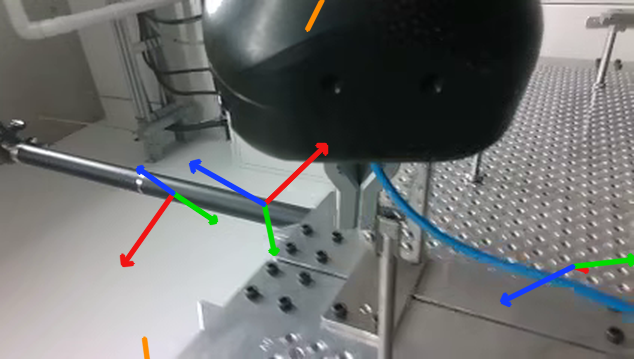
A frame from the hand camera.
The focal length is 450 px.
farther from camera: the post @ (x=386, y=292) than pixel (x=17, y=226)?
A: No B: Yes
A: No
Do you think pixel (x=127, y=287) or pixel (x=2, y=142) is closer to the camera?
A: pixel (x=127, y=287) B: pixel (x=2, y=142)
B: pixel (x=2, y=142)
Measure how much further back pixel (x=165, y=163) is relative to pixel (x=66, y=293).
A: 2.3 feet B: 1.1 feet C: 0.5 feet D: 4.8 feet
A: 2.3 feet
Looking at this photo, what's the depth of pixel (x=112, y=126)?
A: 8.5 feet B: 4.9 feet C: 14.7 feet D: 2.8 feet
A: 8.5 feet
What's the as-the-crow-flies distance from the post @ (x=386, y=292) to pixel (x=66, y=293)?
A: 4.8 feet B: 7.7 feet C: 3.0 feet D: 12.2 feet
A: 4.8 feet
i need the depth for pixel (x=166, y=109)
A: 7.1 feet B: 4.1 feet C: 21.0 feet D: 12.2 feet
A: 7.1 feet
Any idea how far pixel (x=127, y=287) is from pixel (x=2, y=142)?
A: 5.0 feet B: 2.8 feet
B: 2.8 feet
